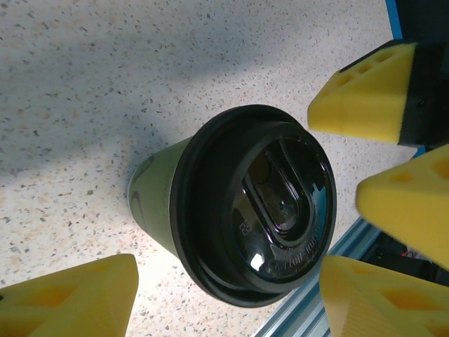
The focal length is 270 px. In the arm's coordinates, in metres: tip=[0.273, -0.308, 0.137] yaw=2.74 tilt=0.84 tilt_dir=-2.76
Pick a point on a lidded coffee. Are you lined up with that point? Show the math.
Lidded coffee: pixel (256, 214)
Spot straight below the gripper: (201, 258)
Error right in the image ≈ 0.018 m
Error up in the image ≈ 0.017 m
Image right, in the arm's axes = (cos(yaw), sin(yaw)) = (cos(2.74), sin(2.74)) = (-0.920, 0.391)
Image up, in the arm's axes = (-sin(yaw), cos(yaw)) = (-0.391, -0.920)
Move = error right · image right + error up · image up = 0.018 · (-0.920, 0.391) + 0.017 · (-0.391, -0.920) = (-0.023, -0.009) m
Goal = tip + move = (0.273, -0.308) + (-0.023, -0.009) = (0.250, -0.317) m
Distance to move = √((-0.023)² + (-0.009)²) = 0.025 m
Lined up (within 0.02 m)? 0.025 ≥ 0.02, so no
